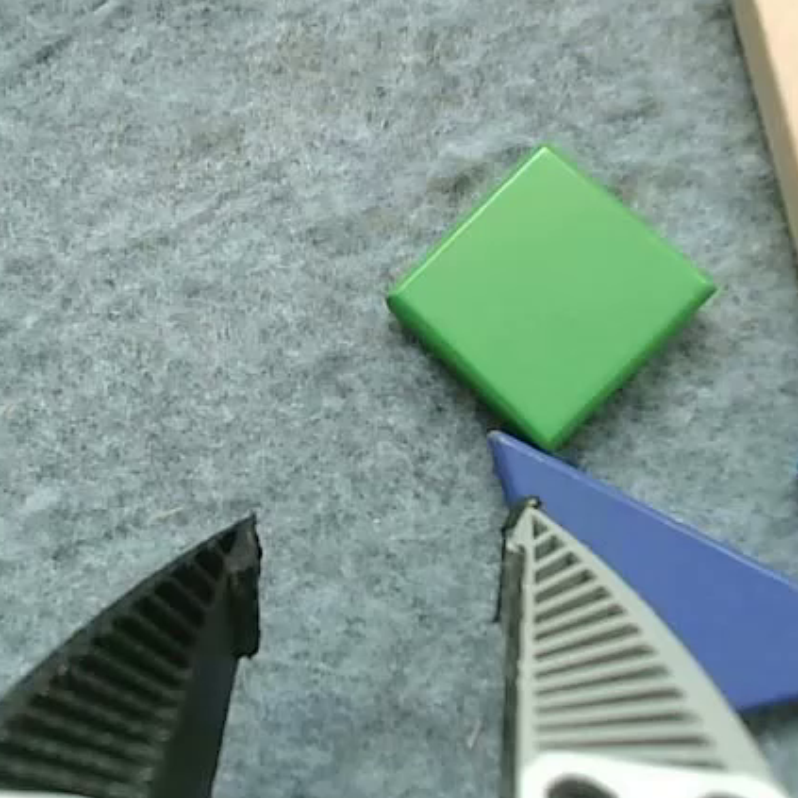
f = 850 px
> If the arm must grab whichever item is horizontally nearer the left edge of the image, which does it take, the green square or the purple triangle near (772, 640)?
the green square
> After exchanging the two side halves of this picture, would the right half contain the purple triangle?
no
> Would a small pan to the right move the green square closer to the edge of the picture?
no
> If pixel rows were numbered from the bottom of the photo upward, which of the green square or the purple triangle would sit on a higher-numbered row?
the green square
